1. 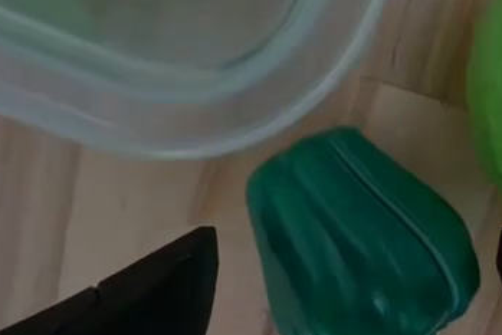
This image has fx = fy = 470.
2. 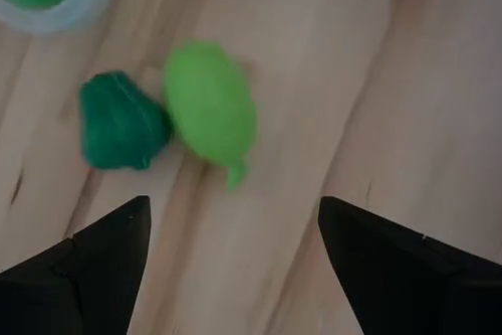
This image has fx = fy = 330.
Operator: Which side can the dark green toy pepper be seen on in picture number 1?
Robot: right
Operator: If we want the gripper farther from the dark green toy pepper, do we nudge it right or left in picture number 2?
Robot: right
